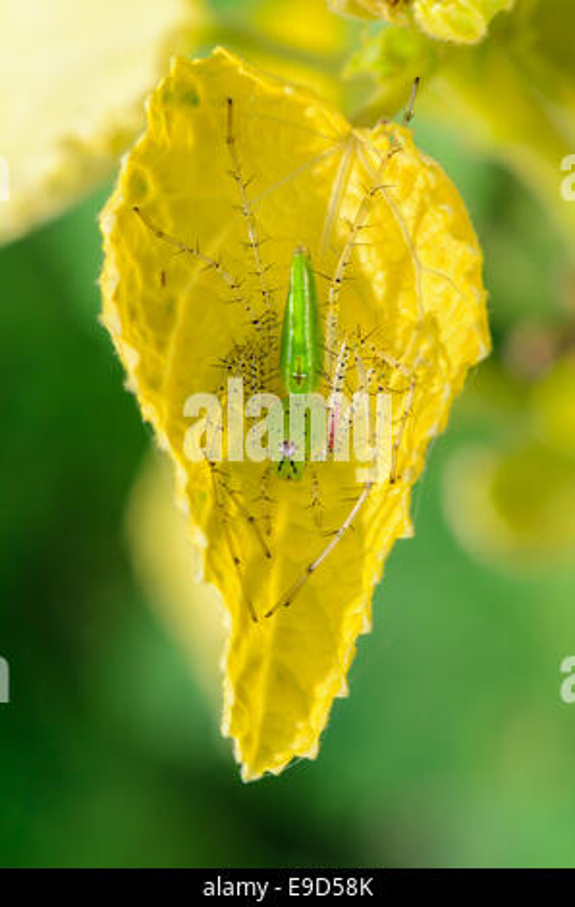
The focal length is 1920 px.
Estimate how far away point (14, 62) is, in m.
0.190
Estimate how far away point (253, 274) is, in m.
0.155
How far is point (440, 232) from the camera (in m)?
0.148
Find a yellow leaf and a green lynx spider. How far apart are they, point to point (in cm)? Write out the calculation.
Yellow leaf: at (207, 311), depth ≈ 15.3 cm
Green lynx spider: at (296, 354), depth ≈ 15.3 cm
Gap in the image plane ≈ 0.8 cm
Depth gap = 15.3 - 15.3 = 0.0 cm
Distance = sqrt(gap in the image plane^2 + depth gap^2) = sqrt(0.8^2 + 0.0^2) = 0.8 cm
